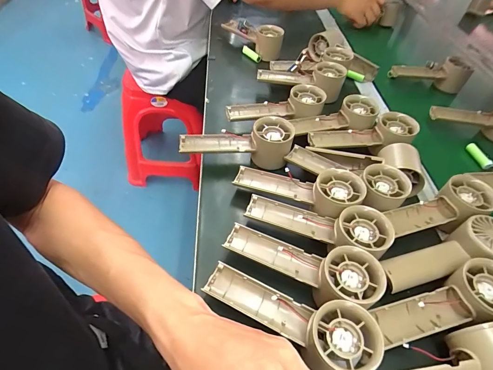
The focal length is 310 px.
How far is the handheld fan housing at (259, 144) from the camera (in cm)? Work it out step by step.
Endpoints: (179, 135), (284, 157)
Physical size ≈ 15.4 cm
Apparent size = √((284 − 179)² + (157 − 135)²) = 107 px
Depth = focal length × physical size / apparent size = 310 × 15.4 / 107 = 44.6 cm
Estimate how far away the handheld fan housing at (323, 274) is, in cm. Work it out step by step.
Endpoints: (223, 246), (387, 279)
Physical size ≈ 16.9 cm
Apparent size = √((387 − 223)² + (279 − 246)²) = 167 px
Depth = focal length × physical size / apparent size = 310 × 16.9 / 167 = 31.4 cm
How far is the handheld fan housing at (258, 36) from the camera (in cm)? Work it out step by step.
Endpoints: (220, 25), (283, 38)
Physical size ≈ 14.2 cm
Apparent size = √((283 − 220)² + (38 − 25)²) = 64 px
Depth = focal length × physical size / apparent size = 310 × 14.2 / 64 = 68.8 cm
